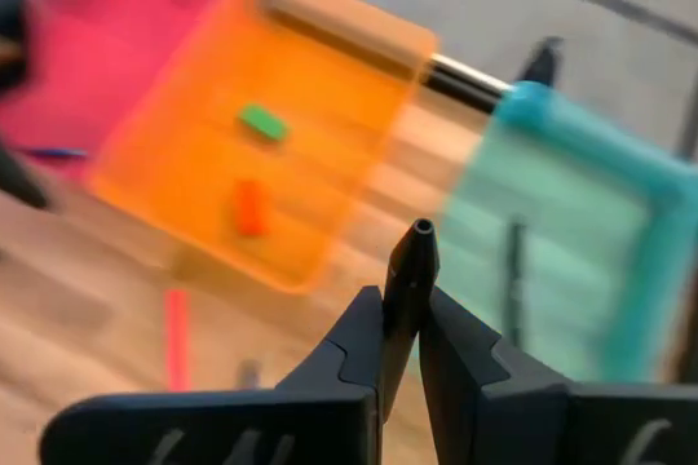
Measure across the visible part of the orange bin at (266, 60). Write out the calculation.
True size ≈ 18.9 cm
Edge pixels: (170, 66), (369, 168)
Apparent size = sqrt((369 - 170)^2 + (168 - 66)^2) = 224 px
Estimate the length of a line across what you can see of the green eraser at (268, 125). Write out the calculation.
True size ≈ 4.9 cm
Edge pixels: (243, 108), (284, 136)
Apparent size = sqrt((284 - 243)^2 + (136 - 108)^2) = 50 px
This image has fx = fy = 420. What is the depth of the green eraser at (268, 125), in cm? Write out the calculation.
Depth = focal length * true size / apparent size = 420 * 4.9 / 50 = 41.2 cm
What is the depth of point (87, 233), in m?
0.362
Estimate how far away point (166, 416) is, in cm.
3.5
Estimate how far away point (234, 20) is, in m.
0.388
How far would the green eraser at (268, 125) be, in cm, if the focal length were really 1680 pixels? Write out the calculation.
Depth = focal length * true size / apparent size = 1680 * 4.9 / 50 = 164.6 cm
